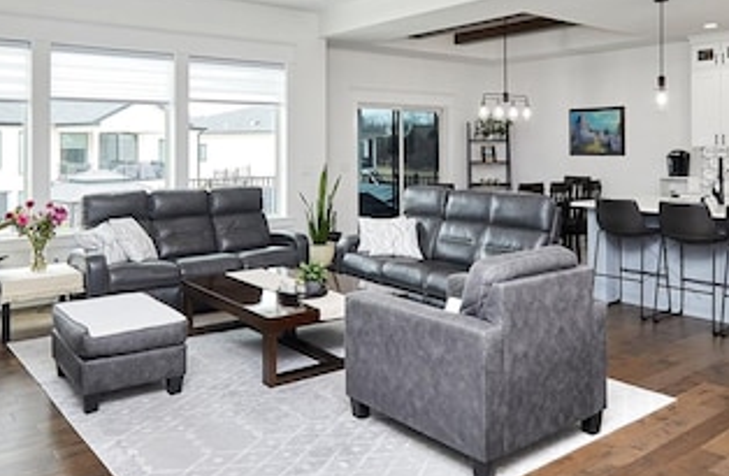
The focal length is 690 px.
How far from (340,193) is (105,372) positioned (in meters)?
5.46

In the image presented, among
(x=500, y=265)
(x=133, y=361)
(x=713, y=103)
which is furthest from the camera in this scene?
(x=713, y=103)

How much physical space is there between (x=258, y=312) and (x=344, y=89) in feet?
17.3

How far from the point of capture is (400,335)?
3.41 metres

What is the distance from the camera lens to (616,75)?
9.23 m

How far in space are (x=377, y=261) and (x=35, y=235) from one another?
2.71m

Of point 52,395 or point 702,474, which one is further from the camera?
point 52,395

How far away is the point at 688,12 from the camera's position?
643 cm

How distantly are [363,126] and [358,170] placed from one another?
0.63 meters

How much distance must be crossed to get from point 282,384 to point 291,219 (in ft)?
12.6

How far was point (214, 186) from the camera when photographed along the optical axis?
745 centimetres

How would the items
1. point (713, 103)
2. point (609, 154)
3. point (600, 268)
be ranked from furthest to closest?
point (609, 154) → point (713, 103) → point (600, 268)

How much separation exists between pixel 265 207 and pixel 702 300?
454cm

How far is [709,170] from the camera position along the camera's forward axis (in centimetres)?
826

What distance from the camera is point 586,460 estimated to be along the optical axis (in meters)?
3.36

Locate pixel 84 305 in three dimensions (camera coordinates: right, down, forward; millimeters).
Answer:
(-1765, 401, 4466)

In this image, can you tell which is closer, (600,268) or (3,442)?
(3,442)

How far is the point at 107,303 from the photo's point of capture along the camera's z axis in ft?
14.8

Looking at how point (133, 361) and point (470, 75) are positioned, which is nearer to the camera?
point (133, 361)

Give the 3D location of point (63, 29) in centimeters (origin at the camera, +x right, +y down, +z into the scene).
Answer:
(-277, -193, 615)

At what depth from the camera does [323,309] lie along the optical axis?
14.9ft

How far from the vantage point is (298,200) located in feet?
26.2

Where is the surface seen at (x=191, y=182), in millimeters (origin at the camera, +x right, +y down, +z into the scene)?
(-1826, -613, 7270)
